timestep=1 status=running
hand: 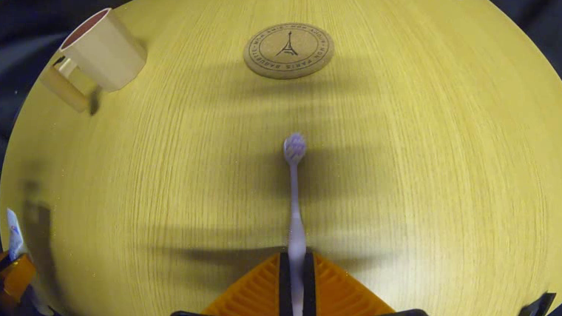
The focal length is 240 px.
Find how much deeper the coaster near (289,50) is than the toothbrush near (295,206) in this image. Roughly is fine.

~6 centimeters

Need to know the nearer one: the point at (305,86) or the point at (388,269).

the point at (388,269)

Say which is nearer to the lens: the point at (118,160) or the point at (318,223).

the point at (318,223)

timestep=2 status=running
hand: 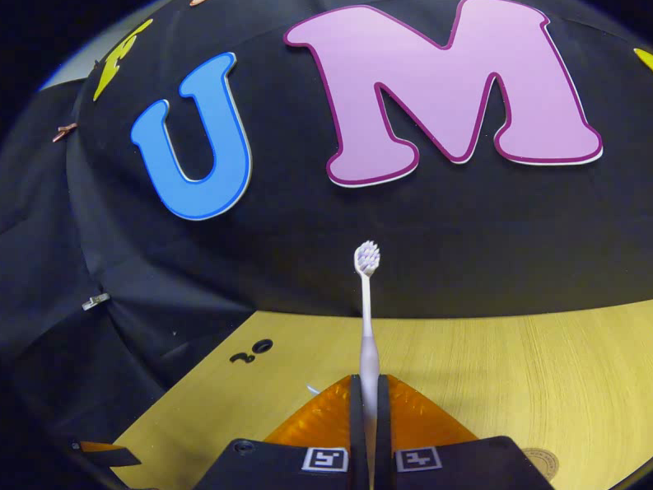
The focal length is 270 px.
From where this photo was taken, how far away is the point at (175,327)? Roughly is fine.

~68 centimeters

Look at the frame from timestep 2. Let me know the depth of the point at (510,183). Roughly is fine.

~26 centimeters

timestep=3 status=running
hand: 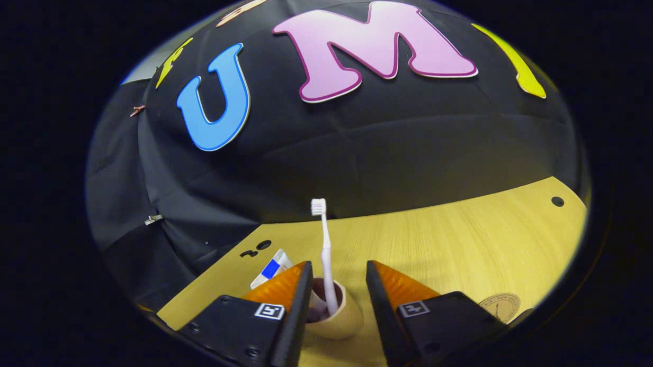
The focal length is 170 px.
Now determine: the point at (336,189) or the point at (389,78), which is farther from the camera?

the point at (336,189)

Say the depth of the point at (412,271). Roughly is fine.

~21 centimeters

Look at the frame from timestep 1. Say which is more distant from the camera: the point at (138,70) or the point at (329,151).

the point at (138,70)

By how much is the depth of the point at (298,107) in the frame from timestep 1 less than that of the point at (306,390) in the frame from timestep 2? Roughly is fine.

19 centimeters

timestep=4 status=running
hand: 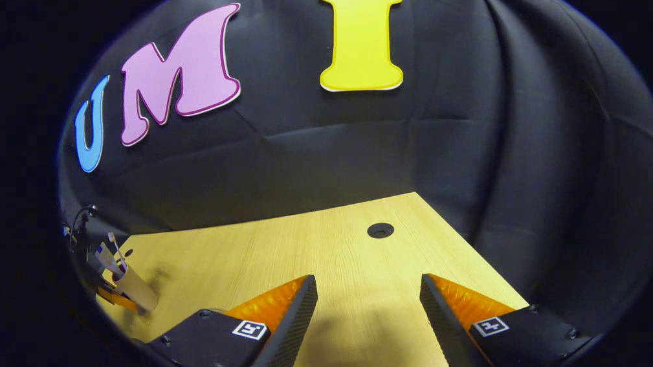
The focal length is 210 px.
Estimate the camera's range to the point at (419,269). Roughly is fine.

~26 centimeters

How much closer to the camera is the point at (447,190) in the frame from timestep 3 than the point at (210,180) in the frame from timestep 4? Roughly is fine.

11 centimeters

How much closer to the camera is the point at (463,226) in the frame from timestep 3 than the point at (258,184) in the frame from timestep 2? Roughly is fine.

14 centimeters

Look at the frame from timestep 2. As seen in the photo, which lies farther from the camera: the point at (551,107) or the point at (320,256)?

the point at (320,256)

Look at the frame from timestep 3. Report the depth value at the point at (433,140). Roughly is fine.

~28 centimeters

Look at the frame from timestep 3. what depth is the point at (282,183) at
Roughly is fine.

~42 centimeters

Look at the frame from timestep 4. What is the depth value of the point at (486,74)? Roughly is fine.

~33 centimeters

